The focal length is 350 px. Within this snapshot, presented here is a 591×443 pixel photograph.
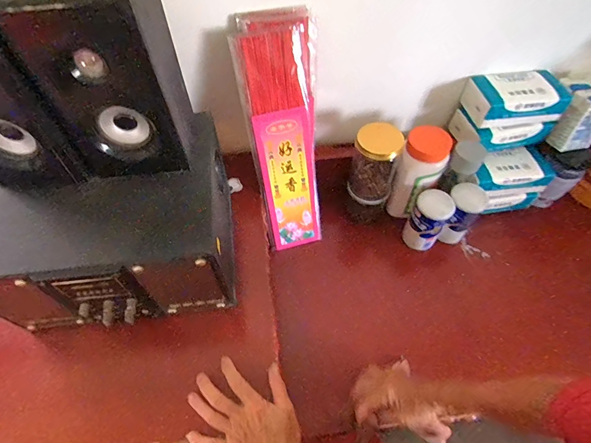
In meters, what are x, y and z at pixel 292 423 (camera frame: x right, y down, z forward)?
(-0.004, 0.249, 0.432)

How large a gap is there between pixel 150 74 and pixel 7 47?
0.124 metres

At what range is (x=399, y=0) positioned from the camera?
106.1cm

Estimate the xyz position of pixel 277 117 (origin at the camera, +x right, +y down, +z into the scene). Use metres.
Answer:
(-0.031, -0.173, 0.583)

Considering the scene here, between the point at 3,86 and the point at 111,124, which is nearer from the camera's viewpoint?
the point at 3,86

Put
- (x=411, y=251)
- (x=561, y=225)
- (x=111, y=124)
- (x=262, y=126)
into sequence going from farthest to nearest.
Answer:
(x=561, y=225) → (x=411, y=251) → (x=262, y=126) → (x=111, y=124)

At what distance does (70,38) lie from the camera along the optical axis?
1.018ft

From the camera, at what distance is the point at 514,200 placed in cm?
75.8

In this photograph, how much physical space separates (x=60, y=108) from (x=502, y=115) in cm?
69.2

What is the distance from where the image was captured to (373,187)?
676 millimetres

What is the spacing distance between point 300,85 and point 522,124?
1.415 ft

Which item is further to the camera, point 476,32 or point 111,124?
point 476,32

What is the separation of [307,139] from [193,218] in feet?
0.816

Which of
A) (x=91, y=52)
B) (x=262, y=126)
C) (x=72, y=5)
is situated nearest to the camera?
(x=72, y=5)

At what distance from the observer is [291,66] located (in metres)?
0.544

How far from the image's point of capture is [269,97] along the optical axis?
563 millimetres

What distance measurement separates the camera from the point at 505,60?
0.947m

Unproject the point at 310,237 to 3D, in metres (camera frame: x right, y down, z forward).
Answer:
(0.030, 0.033, 0.733)

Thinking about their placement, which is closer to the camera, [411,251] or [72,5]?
[72,5]

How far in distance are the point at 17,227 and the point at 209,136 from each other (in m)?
0.289

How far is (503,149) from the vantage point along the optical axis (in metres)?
0.717

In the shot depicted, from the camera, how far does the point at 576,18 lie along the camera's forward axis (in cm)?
67.4

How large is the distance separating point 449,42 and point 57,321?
117.1cm
